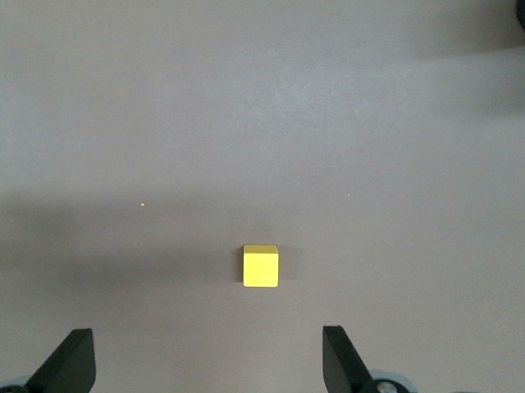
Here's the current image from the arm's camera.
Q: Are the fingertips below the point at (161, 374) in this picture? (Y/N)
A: N.
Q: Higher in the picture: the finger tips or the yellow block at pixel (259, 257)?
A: The yellow block at pixel (259, 257) is higher in the picture.
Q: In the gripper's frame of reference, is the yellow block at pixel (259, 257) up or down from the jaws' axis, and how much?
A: Move 76mm down.
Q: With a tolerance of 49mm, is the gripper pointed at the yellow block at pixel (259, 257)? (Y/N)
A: N
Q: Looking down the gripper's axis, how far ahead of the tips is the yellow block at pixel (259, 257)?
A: Looks like 383mm.
